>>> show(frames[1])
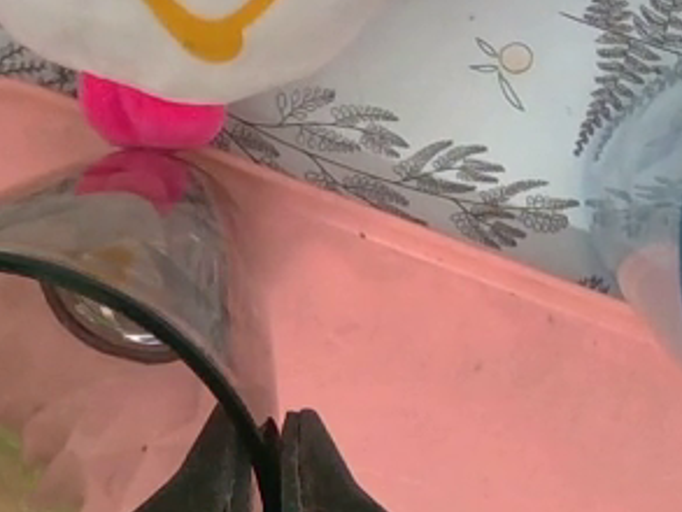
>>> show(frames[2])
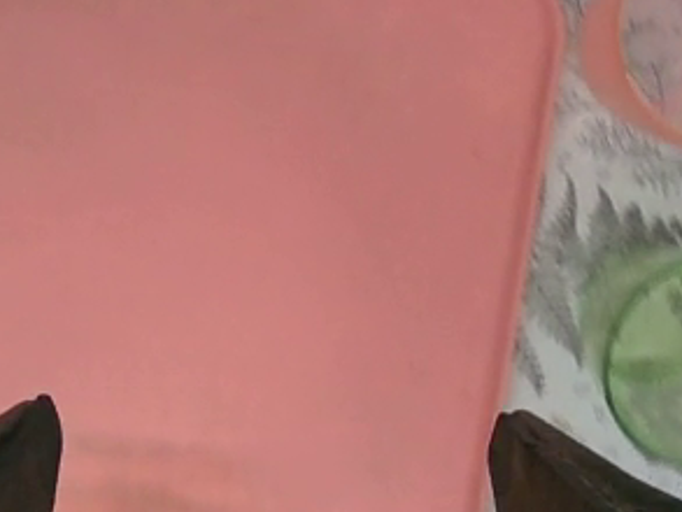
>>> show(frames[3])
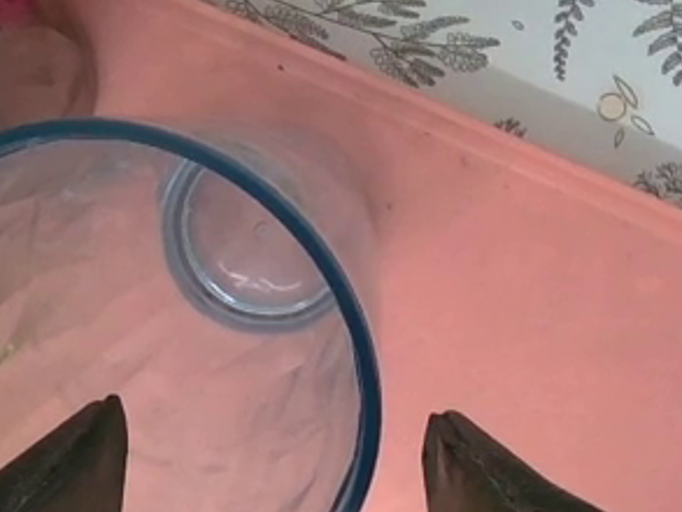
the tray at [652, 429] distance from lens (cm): 27
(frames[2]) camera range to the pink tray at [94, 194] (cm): 37
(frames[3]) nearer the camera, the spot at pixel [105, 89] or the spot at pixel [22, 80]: spot at pixel [22, 80]
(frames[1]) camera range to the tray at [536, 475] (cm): 26
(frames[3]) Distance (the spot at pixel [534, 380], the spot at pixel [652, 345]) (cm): 3
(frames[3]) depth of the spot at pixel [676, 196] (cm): 26
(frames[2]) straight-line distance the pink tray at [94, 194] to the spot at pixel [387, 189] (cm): 12
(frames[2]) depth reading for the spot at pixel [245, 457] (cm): 39
